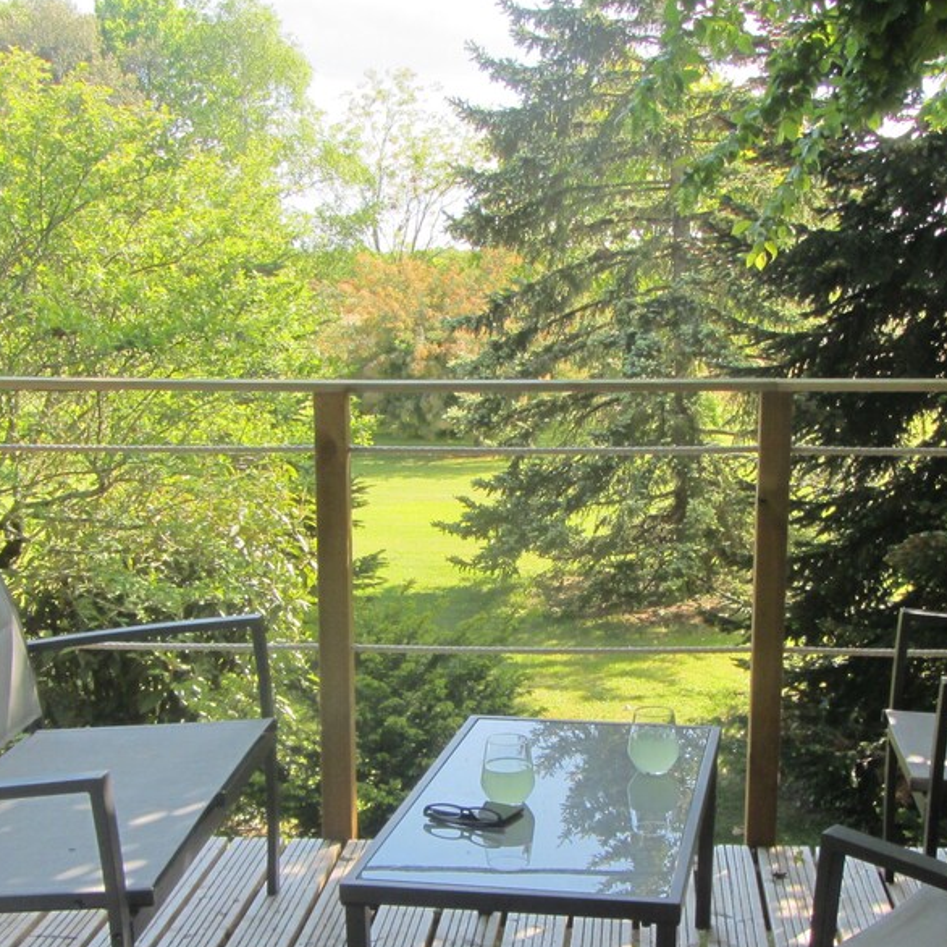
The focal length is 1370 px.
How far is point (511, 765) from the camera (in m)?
2.219
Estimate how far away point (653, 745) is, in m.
2.408
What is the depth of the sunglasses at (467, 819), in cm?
215.4
